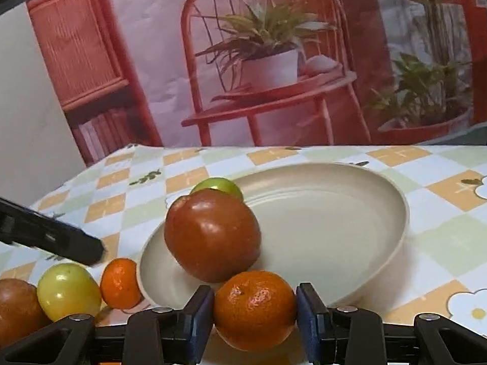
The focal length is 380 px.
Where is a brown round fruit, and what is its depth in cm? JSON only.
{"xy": [211, 233], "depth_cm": 22.9}
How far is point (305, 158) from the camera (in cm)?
43.0
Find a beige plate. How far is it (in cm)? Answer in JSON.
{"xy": [332, 224], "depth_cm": 28.0}
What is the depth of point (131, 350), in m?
0.076
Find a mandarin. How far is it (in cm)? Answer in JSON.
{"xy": [253, 306], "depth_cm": 13.1}
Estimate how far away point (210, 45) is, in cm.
83.2
